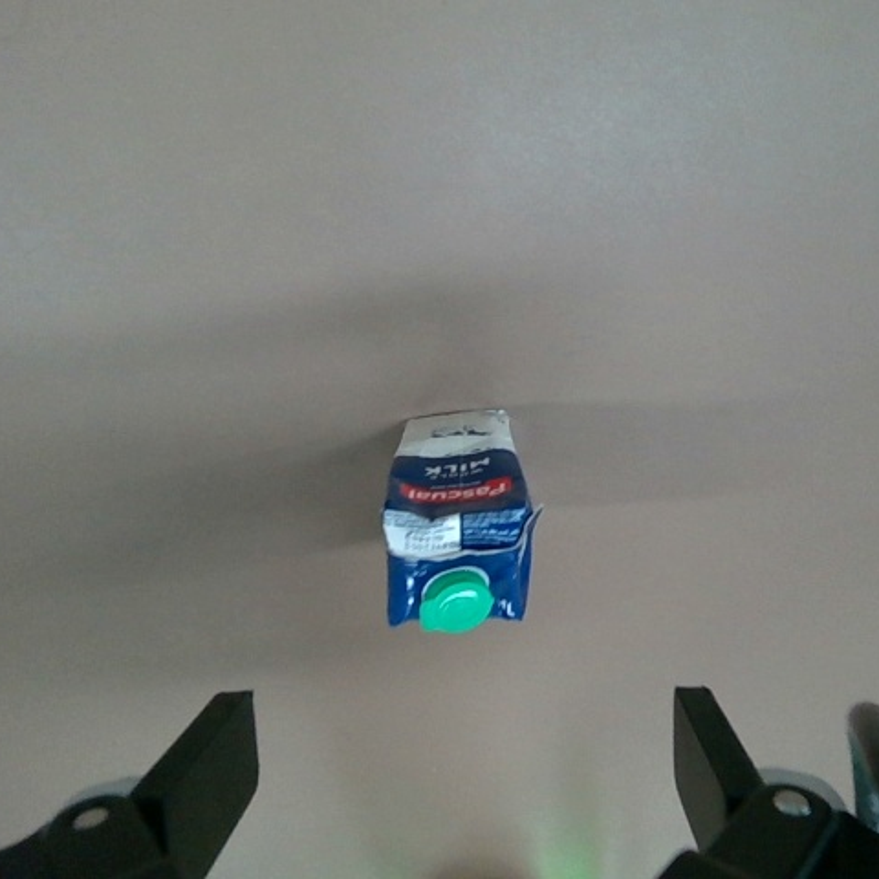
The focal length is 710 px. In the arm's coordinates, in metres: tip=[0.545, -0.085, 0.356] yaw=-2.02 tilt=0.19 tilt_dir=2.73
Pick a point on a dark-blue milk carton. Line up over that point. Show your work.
Dark-blue milk carton: at (460, 517)
Where the gripper would land: (487, 375)
Offset right in the image ~ -0.010 m
Offset up in the image ~ -0.024 m
Image right, in the arm's axes = (cos(yaw), sin(yaw)) = (cos(-2.02), sin(-2.02)) = (-0.434, -0.901)
Image up, in the arm's axes = (-sin(yaw), cos(yaw)) = (0.901, -0.434)
Move = offset right * image right + offset up * image up = -0.010 * (-0.434, -0.901) + (-0.024) * (0.901, -0.434) = (-0.017, 0.019) m
Goal = tip + move = (0.545, -0.085) + (-0.017, 0.019) = (0.528, -0.066) m
Distance to move = sqrt((-0.017)**2 + 0.019**2) = 0.025 m
Lined up before the move (within 0.02 m)? 0.025 >= 0.02, so no
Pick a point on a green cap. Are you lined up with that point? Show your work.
Green cap: at (456, 596)
Where the gripper would land: (487, 375)
Offset right in the image ~ -0.012 m
Offset up in the image ~ -0.060 m
Image right, in the arm's axes = (cos(yaw), sin(yaw)) = (cos(-2.02), sin(-2.02)) = (-0.434, -0.901)
Image up, in the arm's axes = (-sin(yaw), cos(yaw)) = (0.901, -0.434)
Move = offset right * image right + offset up * image up = -0.012 * (-0.434, -0.901) + (-0.060) * (0.901, -0.434) = (-0.049, 0.037) m
Goal = tip + move = (0.545, -0.085) + (-0.049, 0.037) = (0.496, -0.048) m
Distance to move = sqrt((-0.049)**2 + 0.037**2) = 0.061 m
Lined up (within 0.02 m)? 0.061 >= 0.02, so no
